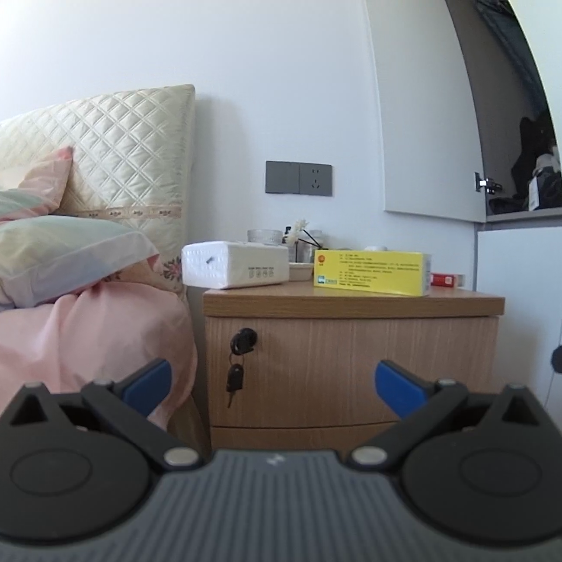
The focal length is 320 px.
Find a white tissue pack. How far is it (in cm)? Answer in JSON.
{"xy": [219, 264], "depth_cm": 38.8}
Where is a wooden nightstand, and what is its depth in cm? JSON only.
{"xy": [308, 393], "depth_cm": 37.2}
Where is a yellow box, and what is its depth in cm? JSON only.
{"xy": [378, 272], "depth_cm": 39.1}
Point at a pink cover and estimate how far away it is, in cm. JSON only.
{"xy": [108, 330], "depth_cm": 30.6}
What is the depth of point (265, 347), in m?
0.364
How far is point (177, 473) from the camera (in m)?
0.053
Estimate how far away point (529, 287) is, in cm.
61.7
